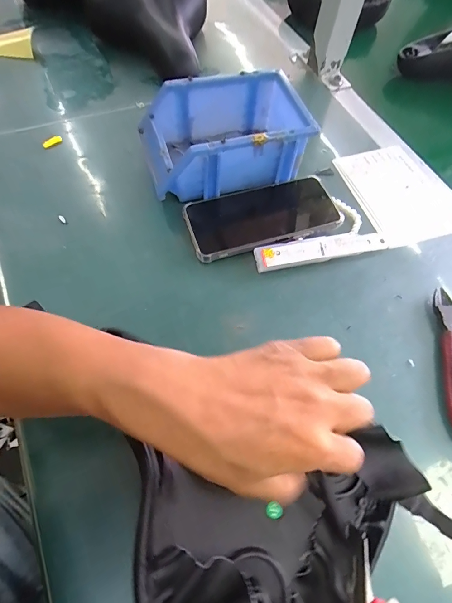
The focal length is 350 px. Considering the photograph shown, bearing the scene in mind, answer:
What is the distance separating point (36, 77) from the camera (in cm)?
51.9

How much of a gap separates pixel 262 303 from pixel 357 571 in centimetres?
22.3

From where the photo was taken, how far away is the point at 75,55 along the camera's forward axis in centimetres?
57.6

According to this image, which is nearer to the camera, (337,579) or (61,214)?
(337,579)

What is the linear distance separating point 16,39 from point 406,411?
0.77 metres

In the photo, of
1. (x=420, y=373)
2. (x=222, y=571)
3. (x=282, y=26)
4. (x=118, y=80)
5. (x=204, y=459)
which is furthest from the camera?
(x=282, y=26)

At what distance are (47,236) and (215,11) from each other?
91.4 cm

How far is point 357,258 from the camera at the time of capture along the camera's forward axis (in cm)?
38.1

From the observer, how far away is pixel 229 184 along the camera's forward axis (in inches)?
15.73

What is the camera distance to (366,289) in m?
0.37

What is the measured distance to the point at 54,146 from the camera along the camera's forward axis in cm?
44.3

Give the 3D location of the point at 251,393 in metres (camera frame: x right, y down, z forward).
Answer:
(0.013, 0.048, 0.180)

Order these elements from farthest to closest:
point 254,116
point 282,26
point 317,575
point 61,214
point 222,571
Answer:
point 282,26, point 254,116, point 61,214, point 317,575, point 222,571

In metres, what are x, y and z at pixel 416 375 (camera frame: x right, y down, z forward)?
(0.178, 0.069, 0.324)

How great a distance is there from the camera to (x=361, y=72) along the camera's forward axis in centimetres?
121.2

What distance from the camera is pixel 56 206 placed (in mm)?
393

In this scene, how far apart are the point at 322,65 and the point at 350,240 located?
1.120 feet

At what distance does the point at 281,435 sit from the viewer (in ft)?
0.56

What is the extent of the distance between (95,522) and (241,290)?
28.5 centimetres

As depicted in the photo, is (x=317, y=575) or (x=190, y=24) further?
(x=190, y=24)

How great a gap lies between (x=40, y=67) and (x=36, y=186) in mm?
265

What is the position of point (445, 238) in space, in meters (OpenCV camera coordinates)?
(0.260, -0.075, 0.411)

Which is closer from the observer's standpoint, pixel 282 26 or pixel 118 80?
pixel 118 80
